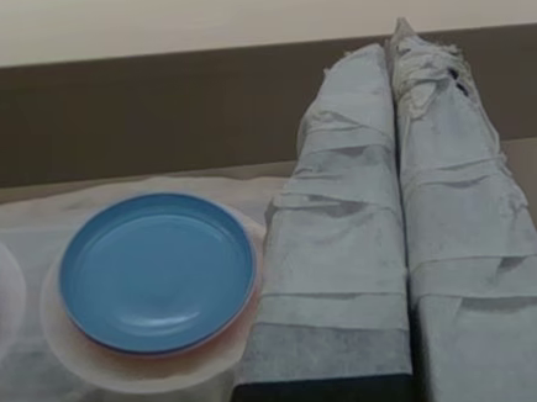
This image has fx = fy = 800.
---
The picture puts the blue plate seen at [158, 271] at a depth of 84.7 cm.
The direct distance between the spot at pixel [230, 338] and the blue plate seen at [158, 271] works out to 11.8 cm.
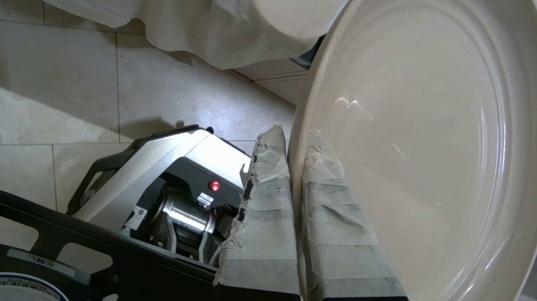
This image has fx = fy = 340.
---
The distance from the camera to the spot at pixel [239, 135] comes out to 121.0 cm.
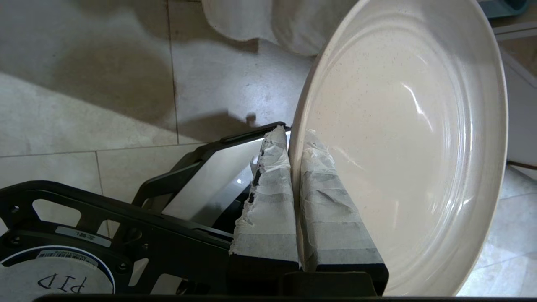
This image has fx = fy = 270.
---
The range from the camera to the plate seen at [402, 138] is 18.8 cm.
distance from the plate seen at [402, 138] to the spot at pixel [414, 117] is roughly 1.7 cm
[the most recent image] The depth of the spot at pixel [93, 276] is 22.1 cm.
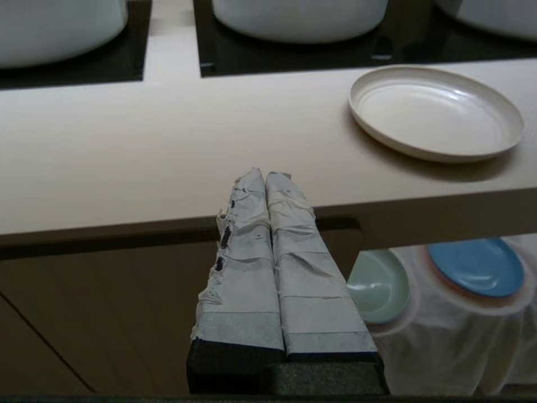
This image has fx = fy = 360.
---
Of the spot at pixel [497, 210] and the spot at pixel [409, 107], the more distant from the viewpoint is the spot at pixel [409, 107].
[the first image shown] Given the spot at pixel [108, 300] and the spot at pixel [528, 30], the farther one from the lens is the spot at pixel [108, 300].
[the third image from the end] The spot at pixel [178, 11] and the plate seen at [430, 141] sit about 66.2 cm from each other.
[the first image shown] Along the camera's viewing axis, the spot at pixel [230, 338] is 77.8 cm out.
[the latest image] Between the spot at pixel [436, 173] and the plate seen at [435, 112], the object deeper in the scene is the plate seen at [435, 112].
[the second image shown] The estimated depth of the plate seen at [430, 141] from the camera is 18.9 cm.
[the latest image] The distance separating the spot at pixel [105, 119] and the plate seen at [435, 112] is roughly 42.7 cm.
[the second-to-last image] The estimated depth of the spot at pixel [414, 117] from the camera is 18.9 cm.
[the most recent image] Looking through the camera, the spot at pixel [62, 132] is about 43.2 cm away.
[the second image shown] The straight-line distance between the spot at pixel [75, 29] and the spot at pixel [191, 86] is 36.0 cm.
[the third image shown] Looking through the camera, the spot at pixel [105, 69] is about 59.2 cm away.
